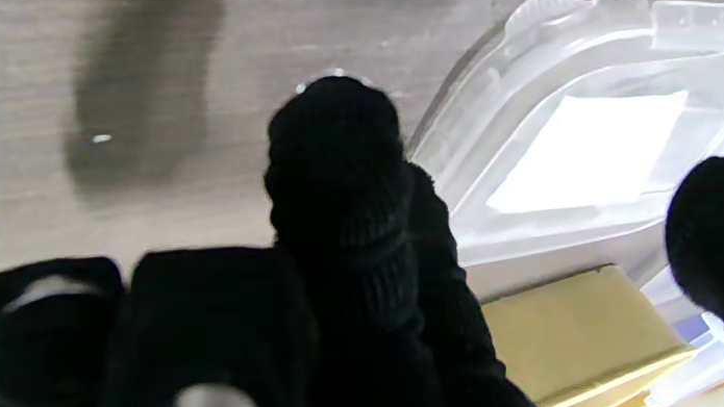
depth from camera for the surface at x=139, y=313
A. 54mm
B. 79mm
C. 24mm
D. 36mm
A

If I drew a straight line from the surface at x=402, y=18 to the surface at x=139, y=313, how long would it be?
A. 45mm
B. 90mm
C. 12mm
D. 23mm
B

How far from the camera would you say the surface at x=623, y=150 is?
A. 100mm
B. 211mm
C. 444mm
B

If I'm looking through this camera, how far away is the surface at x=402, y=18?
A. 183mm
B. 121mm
B

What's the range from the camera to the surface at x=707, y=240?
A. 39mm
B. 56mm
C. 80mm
C

